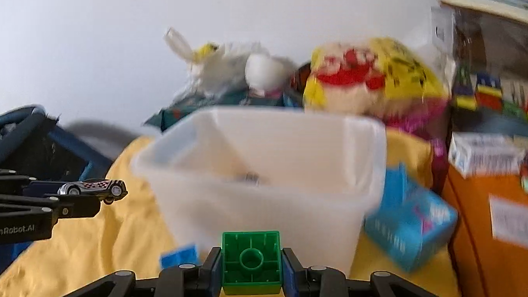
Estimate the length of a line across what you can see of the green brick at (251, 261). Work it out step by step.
Real size ≈ 2.9 cm
Edge pixels: (251, 232), (252, 294)
Size in pixels = √((252 - 251)² + (294 - 232)²) = 62 px
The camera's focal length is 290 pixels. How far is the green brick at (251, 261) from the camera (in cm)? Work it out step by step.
Depth = focal length × real size / size in pixels = 290 × 2.9 / 62 = 13.6 cm
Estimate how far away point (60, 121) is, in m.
1.033
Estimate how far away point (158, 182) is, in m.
0.310
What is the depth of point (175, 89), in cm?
80.7
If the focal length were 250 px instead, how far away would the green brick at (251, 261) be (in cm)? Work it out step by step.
Depth = focal length × real size / size in pixels = 250 × 2.9 / 62 = 11.7 cm
